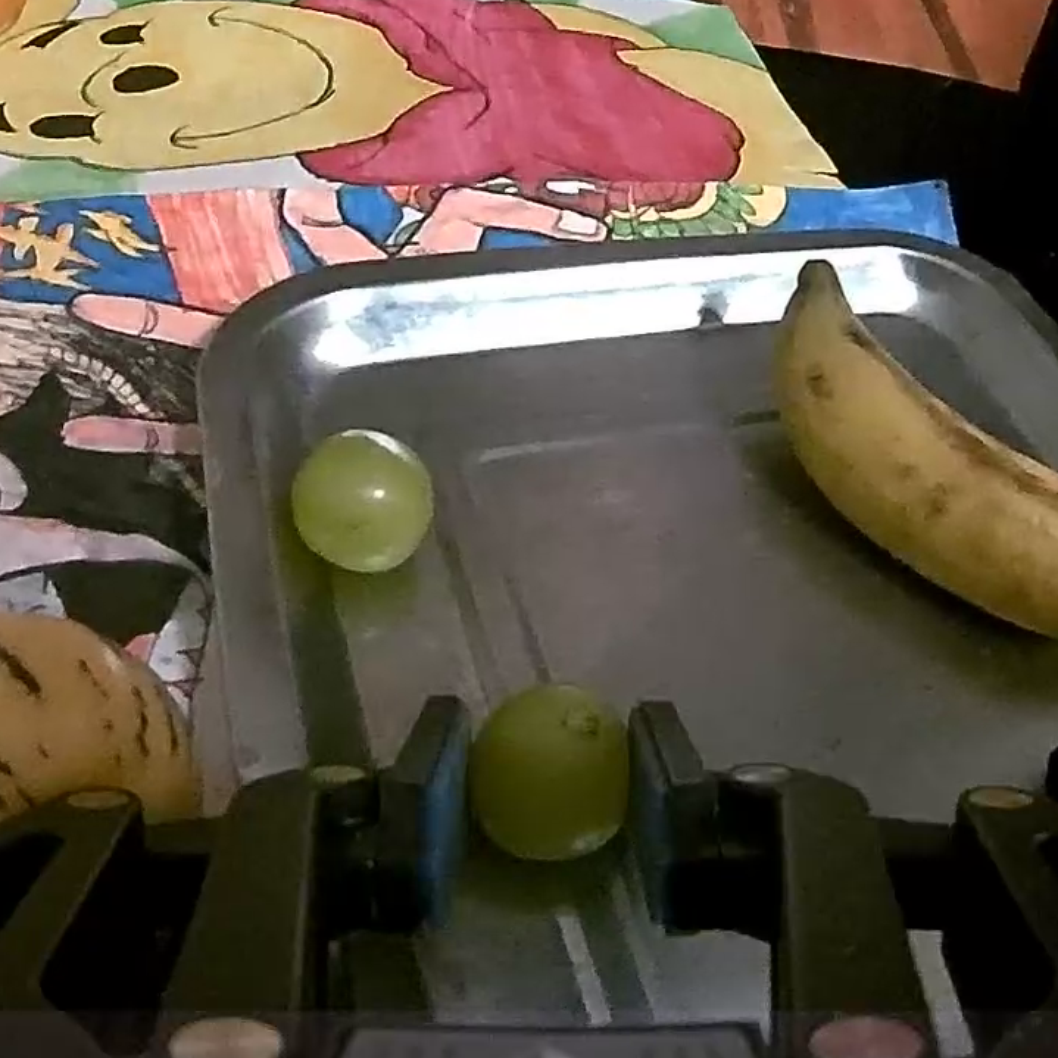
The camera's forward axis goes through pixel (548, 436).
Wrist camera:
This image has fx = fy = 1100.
Input: With axes x right, y down, z forward, give the vector in cm that goes from the camera to the green grape.
Output: (-3.2, 0.6, 19.0)
Input: Taking the camera as the origin, where is the yellow banana? Express it as x, y, z in cm along x right, y down, z forward.
Output: (7.8, 0.2, 19.9)
